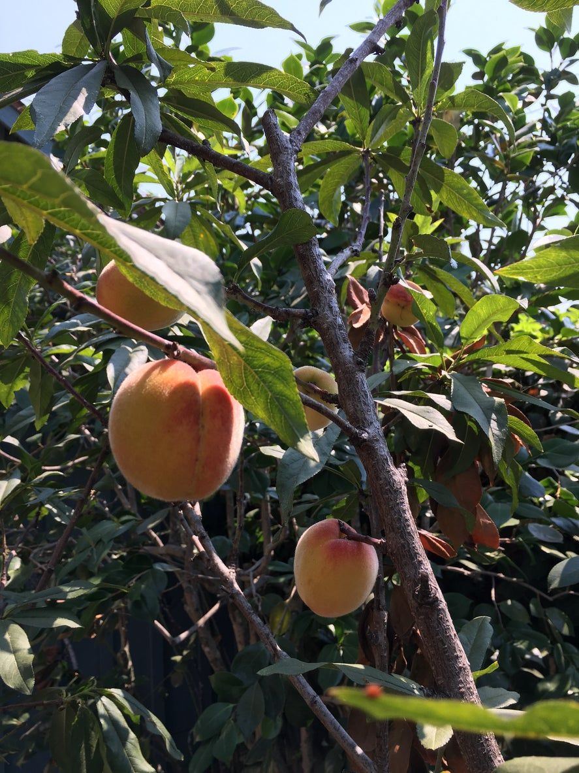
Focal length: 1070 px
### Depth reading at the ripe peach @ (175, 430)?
53.3cm

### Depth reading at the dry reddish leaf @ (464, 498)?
81.3cm

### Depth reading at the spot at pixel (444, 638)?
55.2cm

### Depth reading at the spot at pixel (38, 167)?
39.8cm

